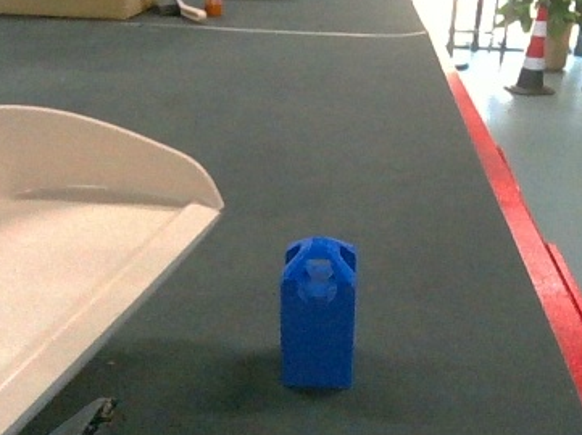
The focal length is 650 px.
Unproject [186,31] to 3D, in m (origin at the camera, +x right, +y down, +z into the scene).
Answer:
(-0.235, -0.422, 1.489)

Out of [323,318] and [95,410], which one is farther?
[323,318]

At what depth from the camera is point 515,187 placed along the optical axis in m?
0.741

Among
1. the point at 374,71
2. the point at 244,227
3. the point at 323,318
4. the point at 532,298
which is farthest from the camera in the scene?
the point at 374,71

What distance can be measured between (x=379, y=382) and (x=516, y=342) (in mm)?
114

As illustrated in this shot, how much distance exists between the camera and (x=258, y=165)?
2.582 ft

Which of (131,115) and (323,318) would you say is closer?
(323,318)

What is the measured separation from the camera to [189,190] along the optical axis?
17.00 inches

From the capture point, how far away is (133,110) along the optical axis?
0.968 meters

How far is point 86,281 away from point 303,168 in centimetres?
43.1

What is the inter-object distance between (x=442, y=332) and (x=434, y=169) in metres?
0.341

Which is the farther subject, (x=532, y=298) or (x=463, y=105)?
(x=463, y=105)

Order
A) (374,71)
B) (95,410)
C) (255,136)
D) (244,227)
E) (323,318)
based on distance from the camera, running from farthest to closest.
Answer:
(374,71) → (255,136) → (244,227) → (323,318) → (95,410)

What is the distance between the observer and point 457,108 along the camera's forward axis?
995mm

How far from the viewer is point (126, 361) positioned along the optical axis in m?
0.443

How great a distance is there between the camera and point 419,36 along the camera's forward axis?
1492mm

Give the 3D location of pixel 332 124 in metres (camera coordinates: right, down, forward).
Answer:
(0.060, -0.132, 0.919)

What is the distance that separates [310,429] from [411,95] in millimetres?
768

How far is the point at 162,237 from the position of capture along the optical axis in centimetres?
40.0

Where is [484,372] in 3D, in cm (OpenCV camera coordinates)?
(13.2, 10.6, 42.9)

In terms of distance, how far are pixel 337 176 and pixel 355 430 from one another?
41.4 centimetres

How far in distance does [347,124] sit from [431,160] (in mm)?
163

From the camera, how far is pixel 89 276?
0.382 m
